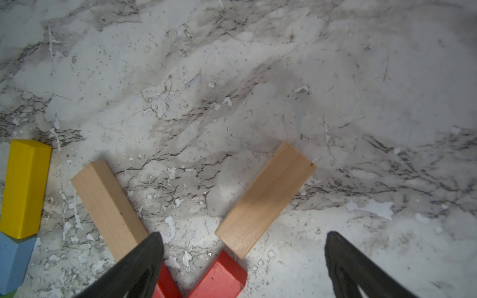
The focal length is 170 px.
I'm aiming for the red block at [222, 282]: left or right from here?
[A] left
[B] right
A
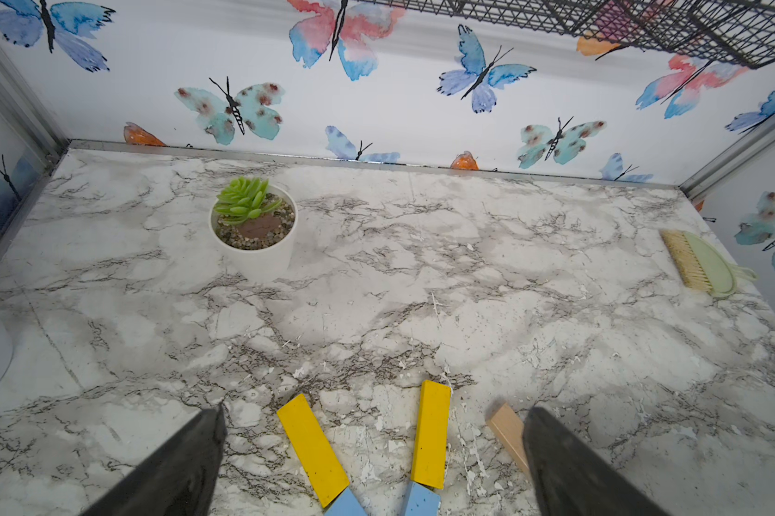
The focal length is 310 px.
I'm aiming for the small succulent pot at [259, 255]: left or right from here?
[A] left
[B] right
A
